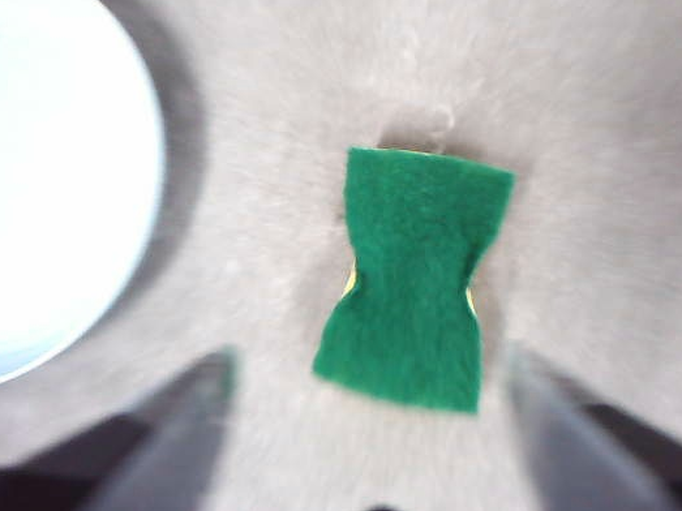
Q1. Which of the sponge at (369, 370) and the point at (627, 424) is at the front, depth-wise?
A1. The point at (627, 424).

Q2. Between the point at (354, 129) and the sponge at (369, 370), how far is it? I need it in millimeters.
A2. About 109 mm.

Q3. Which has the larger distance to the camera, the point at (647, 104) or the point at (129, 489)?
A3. The point at (647, 104).

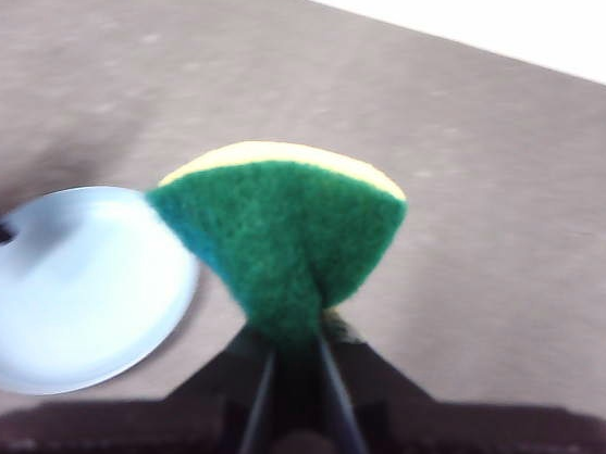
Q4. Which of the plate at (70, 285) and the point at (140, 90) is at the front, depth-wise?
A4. The plate at (70, 285).

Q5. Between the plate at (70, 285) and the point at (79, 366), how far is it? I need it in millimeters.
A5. About 78 mm.

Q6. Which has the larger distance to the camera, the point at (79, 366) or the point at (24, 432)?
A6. The point at (79, 366).

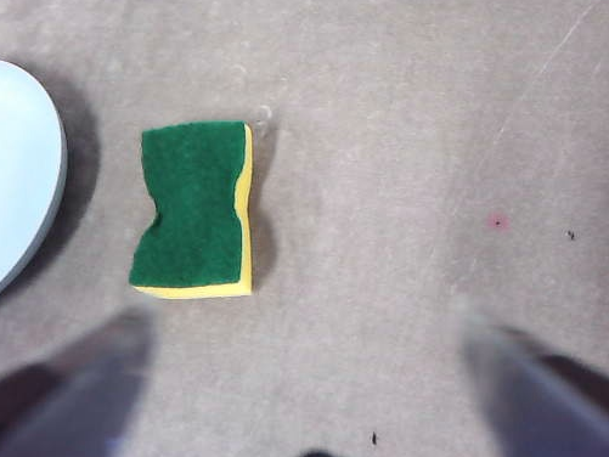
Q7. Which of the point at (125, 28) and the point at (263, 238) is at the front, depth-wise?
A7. The point at (263, 238).

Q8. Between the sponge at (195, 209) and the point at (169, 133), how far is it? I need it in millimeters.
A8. About 52 mm.

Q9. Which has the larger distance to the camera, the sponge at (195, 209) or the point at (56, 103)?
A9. The point at (56, 103).

